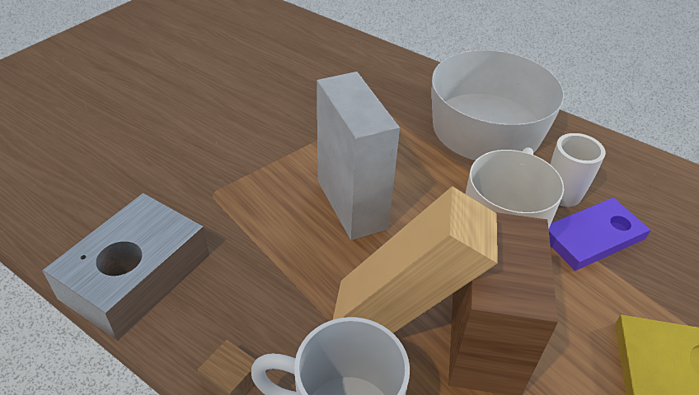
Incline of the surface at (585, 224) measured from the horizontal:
0°
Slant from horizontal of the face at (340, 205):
90°
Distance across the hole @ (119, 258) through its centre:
3.7 cm
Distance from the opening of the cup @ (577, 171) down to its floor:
5.9 cm
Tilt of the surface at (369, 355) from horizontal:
89°
